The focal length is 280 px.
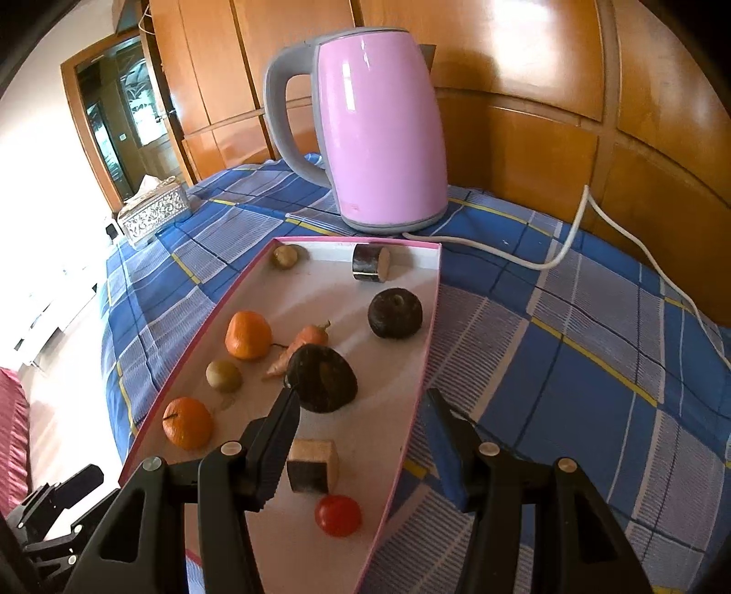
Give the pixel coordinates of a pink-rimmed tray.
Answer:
(430, 320)

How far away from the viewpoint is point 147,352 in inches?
10.10

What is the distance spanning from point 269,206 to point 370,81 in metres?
0.29

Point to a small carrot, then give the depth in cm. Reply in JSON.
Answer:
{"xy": [313, 333], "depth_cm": 21.0}

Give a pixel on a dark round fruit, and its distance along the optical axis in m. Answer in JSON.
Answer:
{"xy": [395, 315], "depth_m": 0.208}

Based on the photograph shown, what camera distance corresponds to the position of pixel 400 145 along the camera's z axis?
241 mm

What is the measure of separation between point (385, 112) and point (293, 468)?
29.8cm

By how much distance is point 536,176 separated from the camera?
0.993 feet

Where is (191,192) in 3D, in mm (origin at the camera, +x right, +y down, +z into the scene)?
(-499, -377, 664)

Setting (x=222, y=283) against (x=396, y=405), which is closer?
(x=396, y=405)

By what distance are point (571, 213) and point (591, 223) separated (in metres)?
0.03

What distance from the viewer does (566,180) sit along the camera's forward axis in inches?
10.75

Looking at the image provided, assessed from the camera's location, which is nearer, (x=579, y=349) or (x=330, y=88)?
(x=579, y=349)

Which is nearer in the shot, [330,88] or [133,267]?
[330,88]

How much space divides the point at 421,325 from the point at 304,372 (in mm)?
102

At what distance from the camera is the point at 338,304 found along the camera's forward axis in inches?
9.95

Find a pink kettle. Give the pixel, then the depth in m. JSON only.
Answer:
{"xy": [379, 133], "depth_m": 0.234}

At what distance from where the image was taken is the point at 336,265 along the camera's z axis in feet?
0.95

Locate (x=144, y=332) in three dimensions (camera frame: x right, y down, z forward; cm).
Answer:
(-27.3, 1.7, 27.9)

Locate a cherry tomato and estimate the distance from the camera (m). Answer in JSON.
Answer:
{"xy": [339, 515], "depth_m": 0.121}

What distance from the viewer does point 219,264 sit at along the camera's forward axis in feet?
1.16

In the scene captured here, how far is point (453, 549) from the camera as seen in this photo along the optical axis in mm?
116
